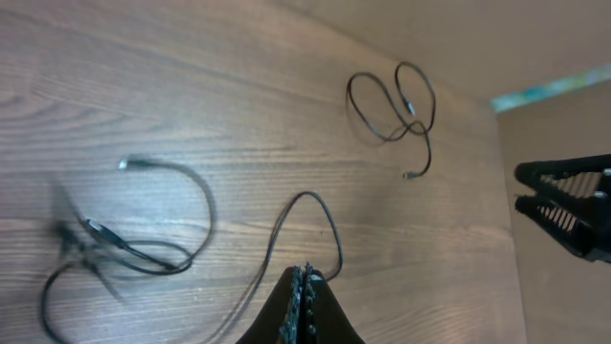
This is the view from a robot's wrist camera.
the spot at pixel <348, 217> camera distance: 54.2 cm
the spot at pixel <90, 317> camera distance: 31.3 cm
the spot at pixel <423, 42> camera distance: 65.7 cm
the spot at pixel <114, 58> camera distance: 36.7 cm
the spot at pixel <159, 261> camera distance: 35.9 cm
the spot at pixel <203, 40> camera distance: 43.9 cm
